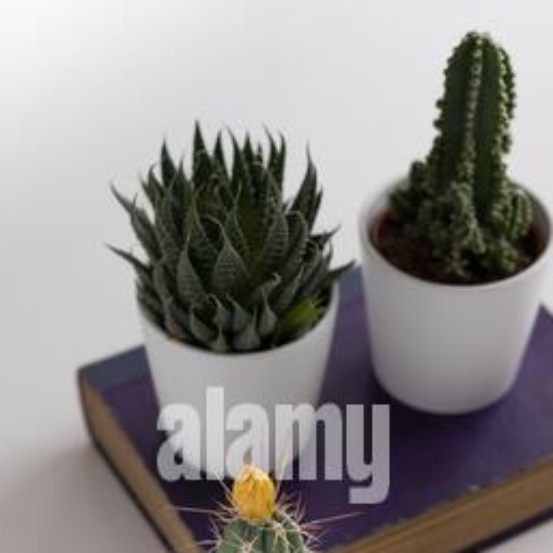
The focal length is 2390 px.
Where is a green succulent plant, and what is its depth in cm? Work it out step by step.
Pixel: (470, 171)
Edge pixels: (465, 278), (476, 33)
Size in pixels = sqrt((476 - 465)**2 + (278 - 33)**2) = 245 px
True size ~ 8.2 cm
Depth = focal length * true size / size in pixels = 2390 * 8.2 / 245 = 80.0 cm
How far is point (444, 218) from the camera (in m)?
0.81
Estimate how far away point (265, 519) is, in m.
0.67
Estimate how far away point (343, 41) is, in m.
1.07
